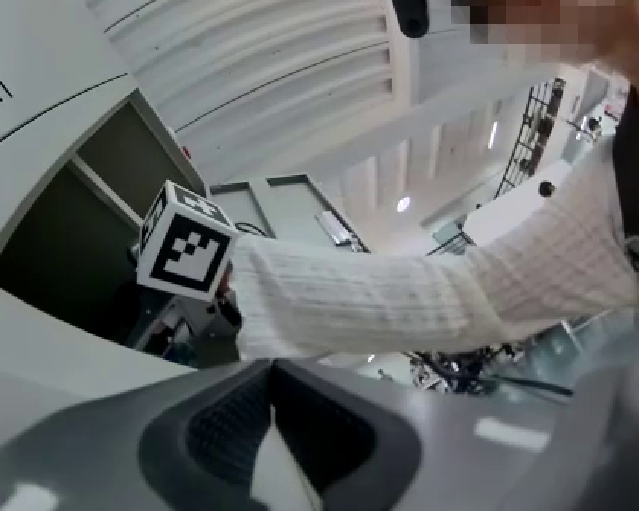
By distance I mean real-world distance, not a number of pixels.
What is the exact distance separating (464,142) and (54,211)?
6.370 metres

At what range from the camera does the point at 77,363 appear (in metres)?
0.054

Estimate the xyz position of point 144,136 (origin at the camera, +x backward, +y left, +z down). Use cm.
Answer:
(-30.7, 30.8, -22.1)

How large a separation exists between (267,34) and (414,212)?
19.631 ft

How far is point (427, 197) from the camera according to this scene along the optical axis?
607.0cm

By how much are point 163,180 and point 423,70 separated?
1.933 m

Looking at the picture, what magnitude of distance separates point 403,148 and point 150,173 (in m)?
4.959

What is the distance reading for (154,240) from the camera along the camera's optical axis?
13.2 cm

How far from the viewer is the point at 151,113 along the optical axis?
0.961 ft

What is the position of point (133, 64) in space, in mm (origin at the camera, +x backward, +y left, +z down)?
(-729, 921, -1033)

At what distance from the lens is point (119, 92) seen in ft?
0.594

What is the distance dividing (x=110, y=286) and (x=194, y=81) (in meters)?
1.328

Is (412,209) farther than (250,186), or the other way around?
(412,209)

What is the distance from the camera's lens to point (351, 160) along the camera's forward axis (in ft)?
5.548

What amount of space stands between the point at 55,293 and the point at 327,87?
5.861 feet

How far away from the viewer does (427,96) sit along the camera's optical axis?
1591mm

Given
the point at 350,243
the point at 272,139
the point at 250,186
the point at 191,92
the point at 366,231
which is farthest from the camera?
the point at 366,231

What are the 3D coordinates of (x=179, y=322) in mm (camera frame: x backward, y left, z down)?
(-172, 119, 61)

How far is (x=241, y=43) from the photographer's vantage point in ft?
3.131

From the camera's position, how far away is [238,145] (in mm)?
1400

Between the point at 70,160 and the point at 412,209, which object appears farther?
the point at 412,209

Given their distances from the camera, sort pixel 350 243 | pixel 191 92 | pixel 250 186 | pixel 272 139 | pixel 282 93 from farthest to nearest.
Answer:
pixel 272 139 > pixel 282 93 > pixel 191 92 > pixel 250 186 > pixel 350 243

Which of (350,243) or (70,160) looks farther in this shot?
(350,243)
